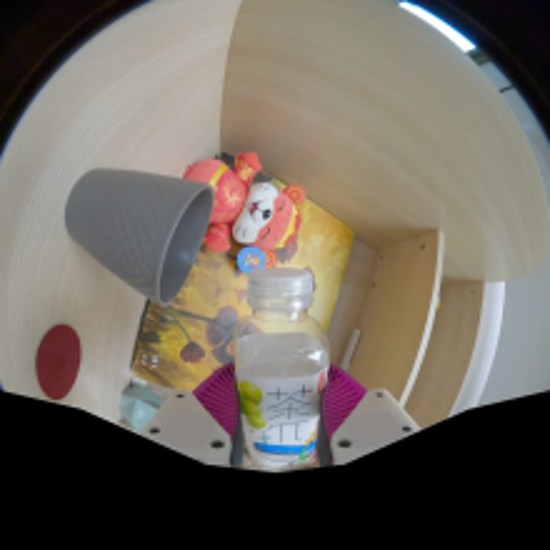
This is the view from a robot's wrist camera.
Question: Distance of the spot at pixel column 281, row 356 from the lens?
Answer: 0.104 meters

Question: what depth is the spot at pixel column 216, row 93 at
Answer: 0.234 meters

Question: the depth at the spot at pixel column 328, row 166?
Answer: 0.368 meters

